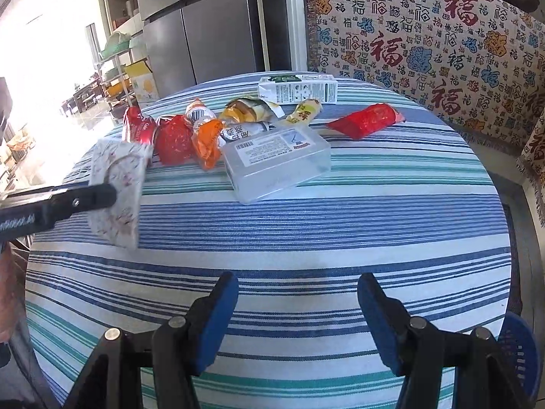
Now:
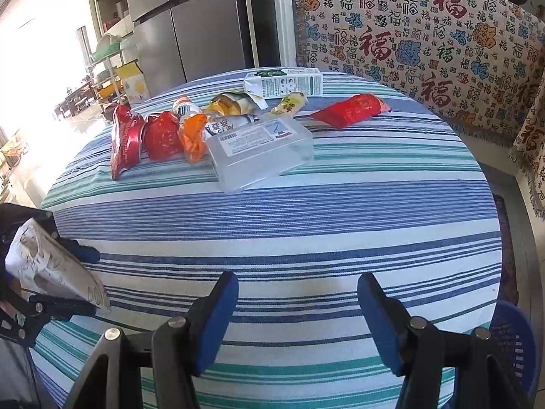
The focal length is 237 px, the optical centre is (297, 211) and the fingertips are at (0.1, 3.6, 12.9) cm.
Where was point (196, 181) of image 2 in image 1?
[210, 188]
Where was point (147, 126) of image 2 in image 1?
[159, 129]
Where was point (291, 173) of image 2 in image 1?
[309, 184]
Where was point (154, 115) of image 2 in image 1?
[167, 118]
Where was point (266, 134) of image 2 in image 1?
[283, 144]
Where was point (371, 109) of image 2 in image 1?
[387, 119]
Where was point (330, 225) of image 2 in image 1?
[346, 239]
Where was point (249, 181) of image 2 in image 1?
[266, 192]
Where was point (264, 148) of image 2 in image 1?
[282, 158]
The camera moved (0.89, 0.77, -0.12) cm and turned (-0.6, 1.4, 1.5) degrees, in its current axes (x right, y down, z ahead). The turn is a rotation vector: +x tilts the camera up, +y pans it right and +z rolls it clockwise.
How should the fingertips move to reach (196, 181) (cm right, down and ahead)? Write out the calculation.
Match in image 1: (210, 188)
Lens distortion: small
Corrected for the turn = (210, 188) rotated by (0.6, -1.4, -1.5) degrees = (203, 188)
Parallax in x = 203 - 196 = 7 px, too small to triangulate
Depth: about 20.9 cm
Right of the camera: about -9.5 cm
Down from the camera: about -2.8 cm
From the fingertips = (right, down, depth) - fingertips = (-9.5, -2.8, 20.9) - (0.1, 3.6, 12.9) = (-9.6, -6.4, 8.0) cm
If I closed now, would that point be between the fingertips? no
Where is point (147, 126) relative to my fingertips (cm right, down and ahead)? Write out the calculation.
Match in image 1: (159, 129)
Lens distortion: too large to triangulate
Depth: about 22.2 cm
Right of the camera: about -17.4 cm
Down from the camera: about -9.9 cm
From the fingertips = (right, down, depth) - fingertips = (-17.4, -9.9, 22.2) - (0.1, 3.6, 12.9) = (-17.5, -13.5, 9.3) cm
If I closed now, would that point be between the fingertips? no
